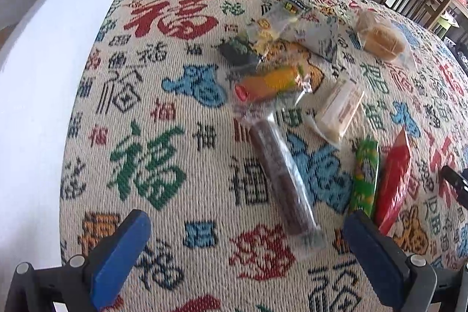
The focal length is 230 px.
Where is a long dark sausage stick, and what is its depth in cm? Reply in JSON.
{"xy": [282, 183], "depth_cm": 16.6}
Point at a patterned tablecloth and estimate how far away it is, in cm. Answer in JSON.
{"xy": [176, 150], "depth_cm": 17.6}
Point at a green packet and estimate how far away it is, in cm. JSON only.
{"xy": [365, 176], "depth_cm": 17.8}
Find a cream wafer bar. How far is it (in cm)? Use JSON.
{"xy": [340, 109], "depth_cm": 20.9}
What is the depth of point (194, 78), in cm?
21.0
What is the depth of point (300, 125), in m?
0.211
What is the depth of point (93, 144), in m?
0.161
